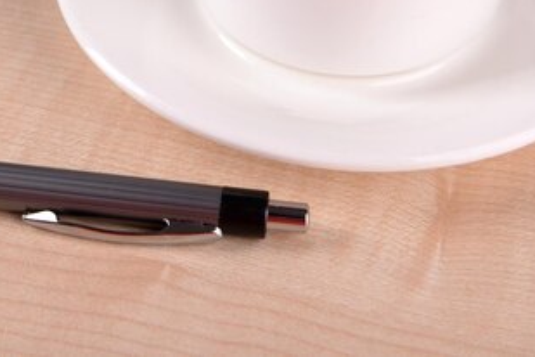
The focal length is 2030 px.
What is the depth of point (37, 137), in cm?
47.5
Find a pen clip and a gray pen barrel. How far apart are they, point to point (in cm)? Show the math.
Pen clip: pixel (123, 227), depth ~ 44.8 cm
Gray pen barrel: pixel (16, 184), depth ~ 45.0 cm
Offset across the image ~ 2.6 cm
Depth offset = 45.0 - 44.8 = 0.2 cm
Straight-line distance = sqrt(offset across the image**2 + depth offset**2) = sqrt(2.6**2 + 0.2**2) = 2.6 cm
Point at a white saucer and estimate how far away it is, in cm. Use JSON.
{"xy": [354, 116], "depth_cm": 45.8}
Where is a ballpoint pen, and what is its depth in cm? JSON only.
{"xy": [16, 193], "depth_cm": 44.9}
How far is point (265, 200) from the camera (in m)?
0.447
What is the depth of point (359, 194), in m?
0.460
